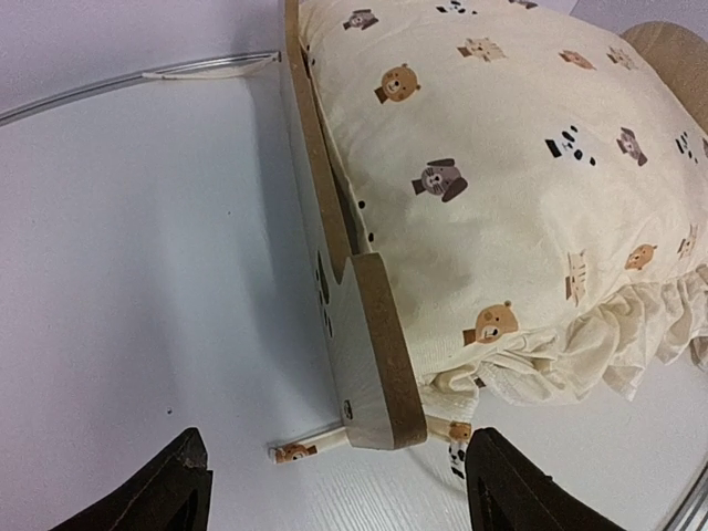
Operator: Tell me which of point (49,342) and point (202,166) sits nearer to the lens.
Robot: point (49,342)
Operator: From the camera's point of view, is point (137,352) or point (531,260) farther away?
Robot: point (137,352)
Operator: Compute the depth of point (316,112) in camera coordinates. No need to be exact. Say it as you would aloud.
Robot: twenty-five centimetres
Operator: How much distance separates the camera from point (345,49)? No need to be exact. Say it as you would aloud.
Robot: twenty-four centimetres
